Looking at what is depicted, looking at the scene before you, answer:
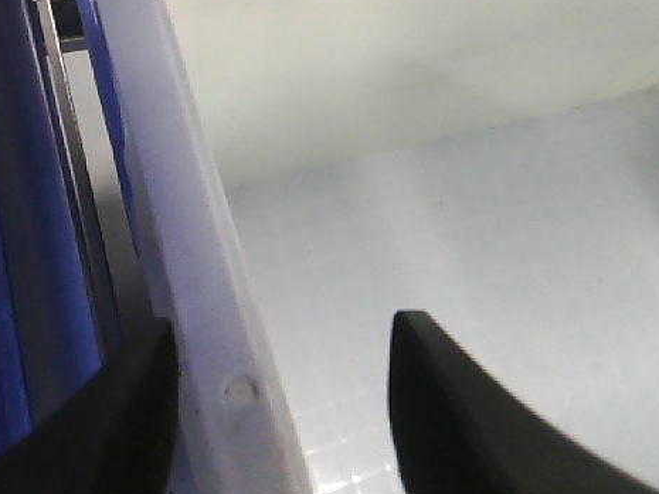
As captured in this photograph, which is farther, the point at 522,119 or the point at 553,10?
the point at 522,119

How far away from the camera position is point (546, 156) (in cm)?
42.9

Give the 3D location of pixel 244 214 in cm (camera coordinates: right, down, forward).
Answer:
(-4.7, -1.8, 38.3)

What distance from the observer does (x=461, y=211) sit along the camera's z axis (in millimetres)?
407

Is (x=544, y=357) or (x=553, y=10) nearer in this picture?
(x=553, y=10)

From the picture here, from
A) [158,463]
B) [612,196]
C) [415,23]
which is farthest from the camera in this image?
[612,196]

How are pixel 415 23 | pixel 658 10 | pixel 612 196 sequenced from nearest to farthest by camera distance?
pixel 415 23, pixel 658 10, pixel 612 196

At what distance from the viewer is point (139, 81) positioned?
16.2 centimetres

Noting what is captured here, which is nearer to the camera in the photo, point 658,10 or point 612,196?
point 658,10

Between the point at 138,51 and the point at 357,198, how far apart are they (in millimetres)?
241

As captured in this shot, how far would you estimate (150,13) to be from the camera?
17.1 centimetres

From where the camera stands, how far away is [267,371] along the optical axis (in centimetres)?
14.6

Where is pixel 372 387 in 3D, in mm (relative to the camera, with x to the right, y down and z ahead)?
(21, 68, 353)

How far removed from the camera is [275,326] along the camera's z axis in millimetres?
372

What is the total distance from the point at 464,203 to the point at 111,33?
278 mm

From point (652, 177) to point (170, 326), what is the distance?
401mm

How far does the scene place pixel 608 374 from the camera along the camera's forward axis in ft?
1.283

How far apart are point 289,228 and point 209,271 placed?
0.237 m

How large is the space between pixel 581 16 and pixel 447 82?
0.066 m

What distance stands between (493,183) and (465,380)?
0.334 meters

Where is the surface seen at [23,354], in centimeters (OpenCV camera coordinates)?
(-12.2, 4.3, 27.7)

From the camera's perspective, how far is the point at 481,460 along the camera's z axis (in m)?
0.081

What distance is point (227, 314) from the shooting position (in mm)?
147
